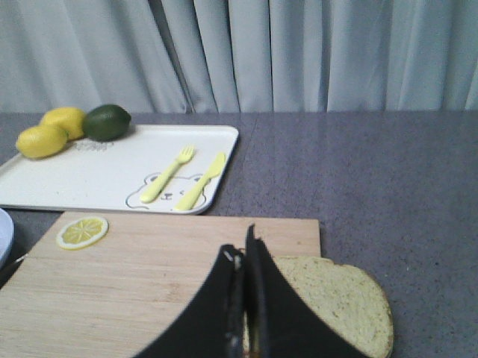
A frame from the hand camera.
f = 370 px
Should a person facing the camera turn left to look at the tray at column 93, row 175?
No.
Within the frame, could more equal-width items be lined up side by side to the right of the green fruit at column 107, row 122 than to its left?
Yes.
